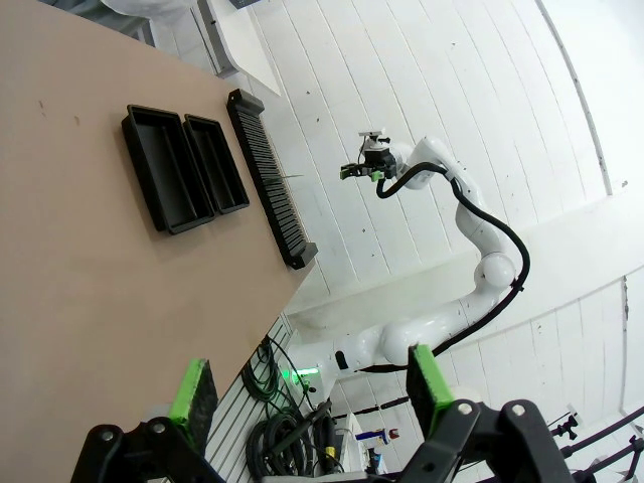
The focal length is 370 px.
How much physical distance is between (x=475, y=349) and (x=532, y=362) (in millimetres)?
450

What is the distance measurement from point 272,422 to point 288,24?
207.4cm

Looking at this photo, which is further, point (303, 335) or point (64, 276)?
point (303, 335)

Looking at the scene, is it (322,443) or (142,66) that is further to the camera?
(322,443)

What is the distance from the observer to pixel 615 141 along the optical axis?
165.7cm

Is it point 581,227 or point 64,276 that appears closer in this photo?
point 64,276

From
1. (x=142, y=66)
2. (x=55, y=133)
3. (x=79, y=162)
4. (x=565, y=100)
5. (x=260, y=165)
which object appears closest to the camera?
(x=55, y=133)

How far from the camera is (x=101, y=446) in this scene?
0.079 metres

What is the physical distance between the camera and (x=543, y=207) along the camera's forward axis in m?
1.887

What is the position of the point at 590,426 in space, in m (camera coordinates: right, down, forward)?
(2.181, 1.460, 2.099)

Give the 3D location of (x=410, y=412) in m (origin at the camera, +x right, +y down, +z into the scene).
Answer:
(0.585, 1.090, 2.173)

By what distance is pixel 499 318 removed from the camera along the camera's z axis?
200.0 cm

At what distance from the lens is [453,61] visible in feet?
5.947

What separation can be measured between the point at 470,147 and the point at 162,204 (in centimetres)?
186.9

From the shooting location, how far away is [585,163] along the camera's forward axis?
176.4 cm

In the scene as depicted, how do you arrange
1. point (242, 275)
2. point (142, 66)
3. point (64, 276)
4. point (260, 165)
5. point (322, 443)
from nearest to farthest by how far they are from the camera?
point (64, 276)
point (142, 66)
point (242, 275)
point (260, 165)
point (322, 443)

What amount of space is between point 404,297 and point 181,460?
80.90 inches

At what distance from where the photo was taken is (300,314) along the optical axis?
2.190 metres

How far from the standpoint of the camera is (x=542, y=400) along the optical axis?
6.958 feet

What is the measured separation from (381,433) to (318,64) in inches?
74.79

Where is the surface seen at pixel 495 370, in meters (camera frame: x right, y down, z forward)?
(1.160, 0.829, 2.131)

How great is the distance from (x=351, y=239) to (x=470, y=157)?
84.0 cm

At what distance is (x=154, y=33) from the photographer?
2102 mm
